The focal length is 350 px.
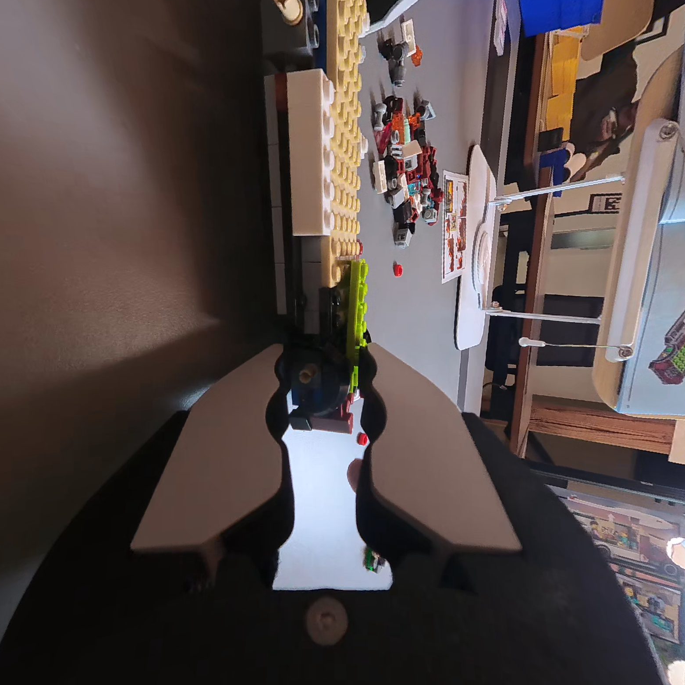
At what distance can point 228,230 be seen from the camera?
0.407 feet

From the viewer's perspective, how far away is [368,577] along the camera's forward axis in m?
0.25

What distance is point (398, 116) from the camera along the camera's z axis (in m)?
0.23

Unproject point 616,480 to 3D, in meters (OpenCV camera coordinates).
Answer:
(1.002, 0.519, 1.311)

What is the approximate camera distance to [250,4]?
0.13m

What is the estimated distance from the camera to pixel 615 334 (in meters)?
0.37

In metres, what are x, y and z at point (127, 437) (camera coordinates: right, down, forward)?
(-0.061, 0.027, 0.095)

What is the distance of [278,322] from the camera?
0.490 ft

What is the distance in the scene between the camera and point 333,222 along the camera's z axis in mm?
112

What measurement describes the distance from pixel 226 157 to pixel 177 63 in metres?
0.03

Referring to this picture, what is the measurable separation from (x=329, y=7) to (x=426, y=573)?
0.14 m

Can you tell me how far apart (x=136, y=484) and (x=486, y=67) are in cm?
53.4

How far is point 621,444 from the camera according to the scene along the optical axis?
2218 mm

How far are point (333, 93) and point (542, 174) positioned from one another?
5.710 ft

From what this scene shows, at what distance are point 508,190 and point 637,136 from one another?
3.24m

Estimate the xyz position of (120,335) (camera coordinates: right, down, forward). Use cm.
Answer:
(-6.1, -0.1, 9.3)

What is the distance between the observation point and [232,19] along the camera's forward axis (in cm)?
12.3

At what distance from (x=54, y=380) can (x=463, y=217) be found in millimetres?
396
